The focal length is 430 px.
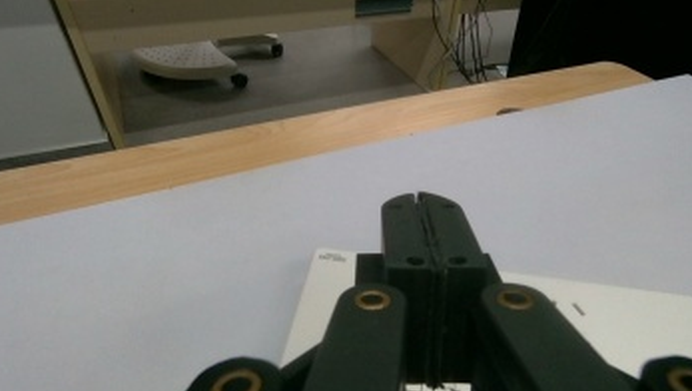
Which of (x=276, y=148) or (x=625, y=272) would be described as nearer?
(x=625, y=272)

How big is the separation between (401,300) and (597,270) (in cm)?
25.3

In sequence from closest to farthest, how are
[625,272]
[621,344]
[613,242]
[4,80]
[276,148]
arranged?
[621,344]
[625,272]
[613,242]
[276,148]
[4,80]

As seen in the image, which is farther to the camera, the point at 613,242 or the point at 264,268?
the point at 613,242

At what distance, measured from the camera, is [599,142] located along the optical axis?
0.386 meters

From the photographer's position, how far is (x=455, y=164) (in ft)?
1.167

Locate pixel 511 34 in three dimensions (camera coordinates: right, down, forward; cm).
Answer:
(66.0, -64.0, 169.6)

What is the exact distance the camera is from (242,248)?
0.920 feet

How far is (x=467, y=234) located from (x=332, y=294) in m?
0.144

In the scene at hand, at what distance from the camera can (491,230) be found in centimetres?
29.6

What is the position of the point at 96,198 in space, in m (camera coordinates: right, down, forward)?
(-0.190, 0.003, 0.342)

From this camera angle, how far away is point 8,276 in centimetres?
26.2

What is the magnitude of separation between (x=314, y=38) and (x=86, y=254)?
2.064 metres

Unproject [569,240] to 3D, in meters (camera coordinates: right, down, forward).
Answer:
(0.156, 0.031, 0.291)

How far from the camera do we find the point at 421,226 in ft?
0.311

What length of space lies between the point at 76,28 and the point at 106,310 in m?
1.174

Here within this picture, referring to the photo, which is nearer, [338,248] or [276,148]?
[338,248]

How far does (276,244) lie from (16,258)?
154 mm

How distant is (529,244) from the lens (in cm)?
28.7

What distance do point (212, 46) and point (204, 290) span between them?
1.683 meters

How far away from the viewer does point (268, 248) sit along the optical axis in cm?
28.2

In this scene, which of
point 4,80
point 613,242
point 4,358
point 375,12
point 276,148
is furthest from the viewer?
point 375,12

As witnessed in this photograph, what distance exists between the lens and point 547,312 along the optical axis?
0.220 feet
